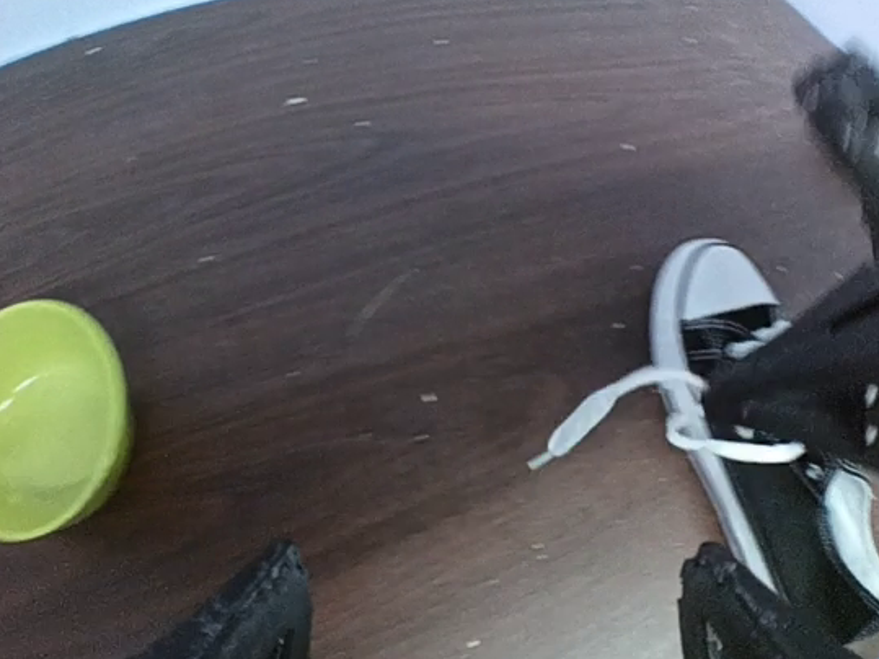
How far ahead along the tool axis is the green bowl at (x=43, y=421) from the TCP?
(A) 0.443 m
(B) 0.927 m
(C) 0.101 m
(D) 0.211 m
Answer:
(C)
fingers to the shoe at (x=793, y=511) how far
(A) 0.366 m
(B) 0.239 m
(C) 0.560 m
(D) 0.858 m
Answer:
(B)
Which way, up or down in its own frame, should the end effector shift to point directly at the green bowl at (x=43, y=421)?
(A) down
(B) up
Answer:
(A)
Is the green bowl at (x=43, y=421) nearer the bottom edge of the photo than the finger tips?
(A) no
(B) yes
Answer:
(A)
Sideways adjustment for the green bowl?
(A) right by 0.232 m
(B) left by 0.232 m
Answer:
(B)
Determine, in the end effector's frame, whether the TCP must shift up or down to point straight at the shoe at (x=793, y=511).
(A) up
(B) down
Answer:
(B)
